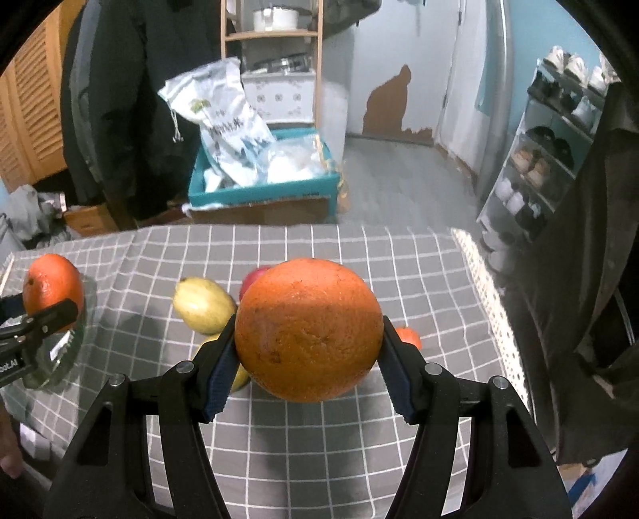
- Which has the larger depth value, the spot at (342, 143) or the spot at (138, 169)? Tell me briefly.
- Farther: the spot at (342, 143)
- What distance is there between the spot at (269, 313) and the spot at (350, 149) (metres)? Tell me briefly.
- ~1.510 meters
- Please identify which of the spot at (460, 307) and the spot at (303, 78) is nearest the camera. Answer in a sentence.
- The closer one is the spot at (460, 307).
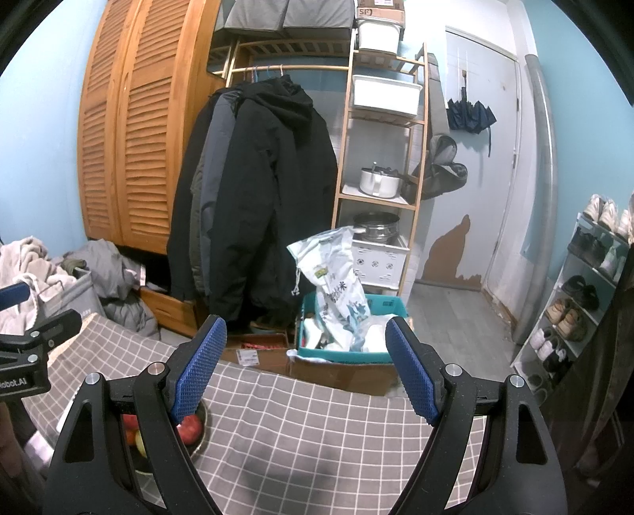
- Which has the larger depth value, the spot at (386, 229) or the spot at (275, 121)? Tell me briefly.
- Farther: the spot at (386, 229)
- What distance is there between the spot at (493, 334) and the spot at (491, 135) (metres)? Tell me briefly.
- ~1.337 meters
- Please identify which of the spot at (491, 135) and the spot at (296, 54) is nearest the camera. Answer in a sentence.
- The closer one is the spot at (296, 54).
